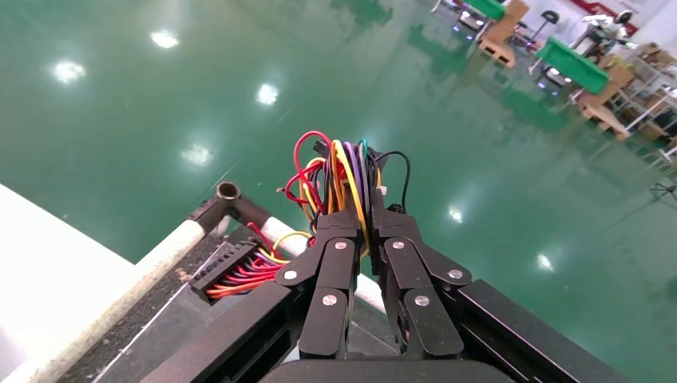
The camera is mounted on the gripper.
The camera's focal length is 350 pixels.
nearest to cam (the spot at column 411, row 75|the spot at column 62, row 108):
The spot at column 62, row 108
the spot at column 657, row 168 depth from viewpoint:
3.59 m
distance from the spot at column 152, row 108 to the spot at column 410, row 123:
1.55 m
nearest pick (the spot at column 434, row 191, the spot at column 152, row 108):
The spot at column 152, row 108
depth at the spot at column 410, row 123:
2.37 m
viewer distance to the spot at column 144, row 199:
1.33 m
3D distance between the spot at column 657, row 168 and the spot at column 434, row 191:
3.18 m
real distance the spot at column 411, row 75 to the spot at column 62, row 108:
2.29 m
